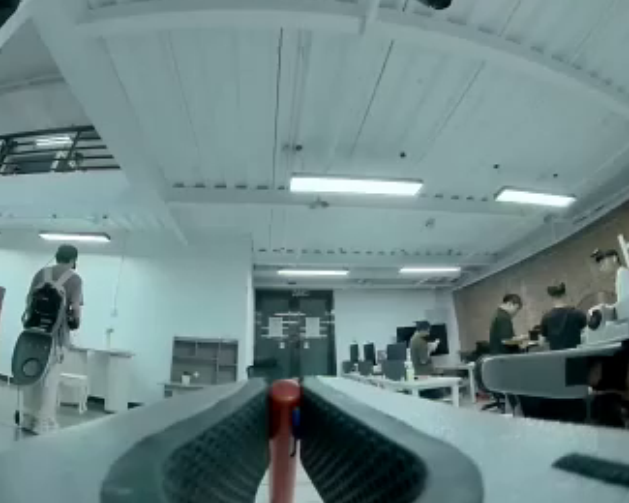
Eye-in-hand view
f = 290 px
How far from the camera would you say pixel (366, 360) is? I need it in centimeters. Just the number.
485.7
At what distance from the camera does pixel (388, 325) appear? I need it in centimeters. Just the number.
528.0
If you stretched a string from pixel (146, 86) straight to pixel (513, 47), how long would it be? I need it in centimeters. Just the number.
273.5
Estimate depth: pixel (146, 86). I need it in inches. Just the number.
71.8
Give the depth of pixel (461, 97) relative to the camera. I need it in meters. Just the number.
2.168
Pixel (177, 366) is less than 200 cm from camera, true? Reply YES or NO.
NO
